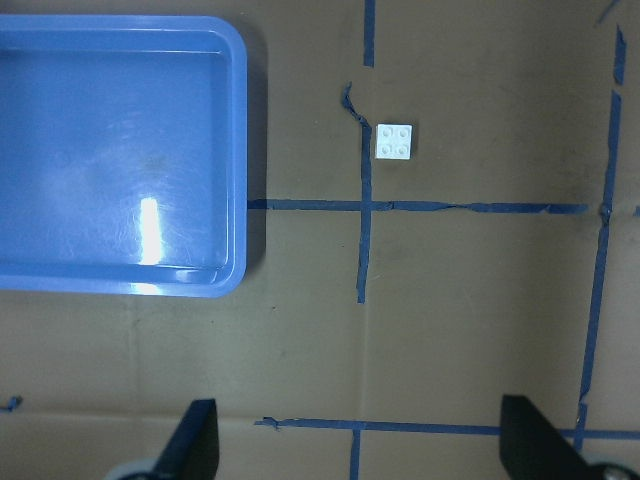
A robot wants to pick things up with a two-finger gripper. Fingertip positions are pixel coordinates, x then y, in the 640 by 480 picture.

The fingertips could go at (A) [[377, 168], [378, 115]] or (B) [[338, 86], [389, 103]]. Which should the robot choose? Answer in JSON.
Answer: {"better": "A", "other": "misses"}

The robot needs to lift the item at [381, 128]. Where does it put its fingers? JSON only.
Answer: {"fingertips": [[365, 142], [418, 143]]}

